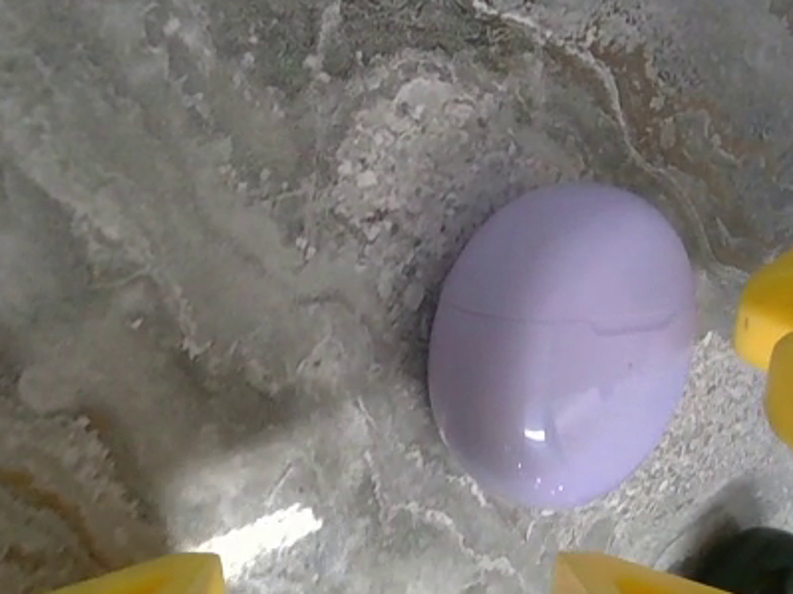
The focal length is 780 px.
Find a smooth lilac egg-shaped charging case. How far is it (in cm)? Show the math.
Position in the image: (565, 344)
Edges: (521, 506), (601, 186)
Span in the image = √((601 − 521)² + (506 − 186)²) = 330 px
Real span ≈ 4.8 cm
Depth = focal length × real span ÷ span in the image = 780 × 4.8 ÷ 330 = 11.3 cm
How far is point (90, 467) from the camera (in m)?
0.088
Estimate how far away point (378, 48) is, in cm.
10.1
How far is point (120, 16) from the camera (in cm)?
8.0
